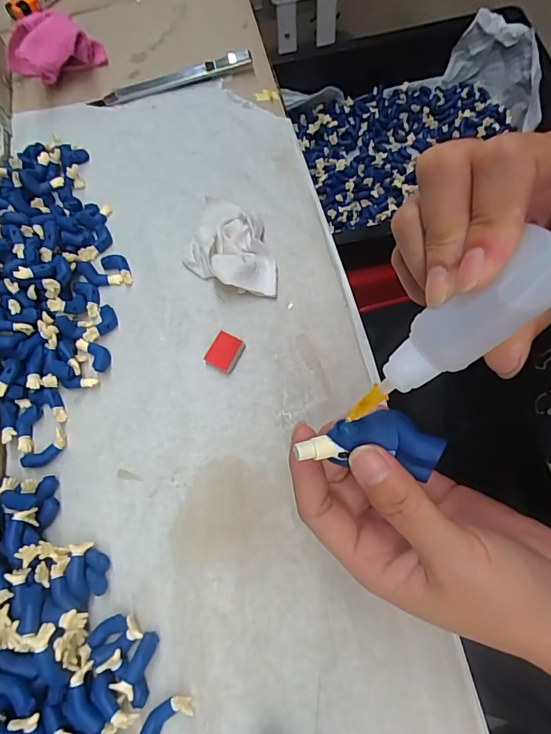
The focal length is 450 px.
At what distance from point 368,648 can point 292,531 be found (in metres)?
0.07

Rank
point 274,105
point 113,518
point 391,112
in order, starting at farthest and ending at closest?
point 391,112, point 274,105, point 113,518

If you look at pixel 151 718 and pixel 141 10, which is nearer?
pixel 151 718

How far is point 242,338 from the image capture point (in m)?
0.28

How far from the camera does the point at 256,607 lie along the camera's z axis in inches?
8.91

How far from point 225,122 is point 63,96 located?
0.481 feet

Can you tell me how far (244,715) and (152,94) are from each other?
0.42m

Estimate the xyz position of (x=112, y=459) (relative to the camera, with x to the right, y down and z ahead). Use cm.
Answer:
(-9.7, 5.5, 26.0)

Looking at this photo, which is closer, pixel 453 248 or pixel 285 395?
pixel 453 248

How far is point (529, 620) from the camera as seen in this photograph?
0.521 feet

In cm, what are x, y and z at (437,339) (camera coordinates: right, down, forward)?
(5.4, -0.9, 15.1)

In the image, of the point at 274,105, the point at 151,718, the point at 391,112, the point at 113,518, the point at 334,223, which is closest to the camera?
the point at 151,718

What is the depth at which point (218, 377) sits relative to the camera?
0.900 feet

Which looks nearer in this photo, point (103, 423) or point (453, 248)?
point (453, 248)

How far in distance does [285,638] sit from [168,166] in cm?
32.2

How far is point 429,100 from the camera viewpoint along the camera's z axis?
0.64m

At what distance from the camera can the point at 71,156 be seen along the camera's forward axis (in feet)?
1.11

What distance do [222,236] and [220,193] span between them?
0.135 feet

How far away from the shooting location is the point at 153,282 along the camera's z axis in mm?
302

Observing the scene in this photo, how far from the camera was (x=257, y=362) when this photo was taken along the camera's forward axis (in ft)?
0.91

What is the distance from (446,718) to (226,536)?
0.13 metres

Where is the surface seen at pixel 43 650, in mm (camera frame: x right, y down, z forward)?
(-106, 130, 199)

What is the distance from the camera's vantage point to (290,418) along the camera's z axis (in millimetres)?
261
